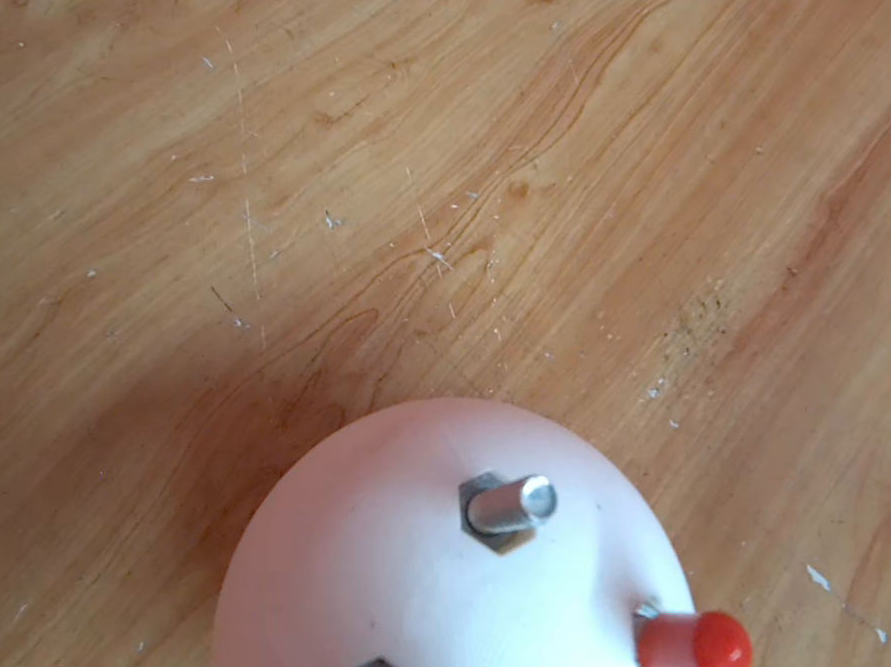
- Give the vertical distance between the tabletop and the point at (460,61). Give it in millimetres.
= 0
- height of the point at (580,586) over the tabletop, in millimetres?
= 115
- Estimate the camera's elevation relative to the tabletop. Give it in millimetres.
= 237
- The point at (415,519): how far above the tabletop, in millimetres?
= 107
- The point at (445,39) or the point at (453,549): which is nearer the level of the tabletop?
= point at (445,39)
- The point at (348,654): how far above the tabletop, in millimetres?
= 104
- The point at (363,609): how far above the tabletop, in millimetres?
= 105
